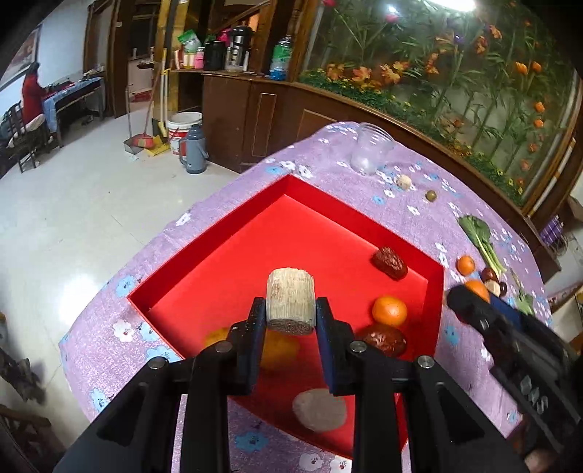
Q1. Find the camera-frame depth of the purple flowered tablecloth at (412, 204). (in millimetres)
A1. 375

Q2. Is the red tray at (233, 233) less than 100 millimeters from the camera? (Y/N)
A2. N

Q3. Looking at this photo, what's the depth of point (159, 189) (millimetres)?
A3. 1349

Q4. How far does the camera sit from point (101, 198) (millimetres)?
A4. 1178

